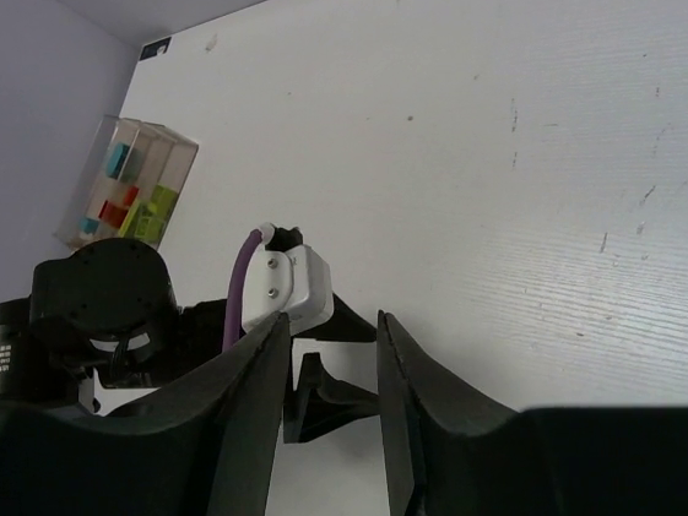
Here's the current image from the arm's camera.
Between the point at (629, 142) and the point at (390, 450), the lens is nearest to the point at (390, 450).
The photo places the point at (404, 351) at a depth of 10.8 cm.
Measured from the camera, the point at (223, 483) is 7.6 cm away.
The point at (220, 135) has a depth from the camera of 70.6 cm.
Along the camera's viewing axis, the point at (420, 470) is 6.3 cm out.
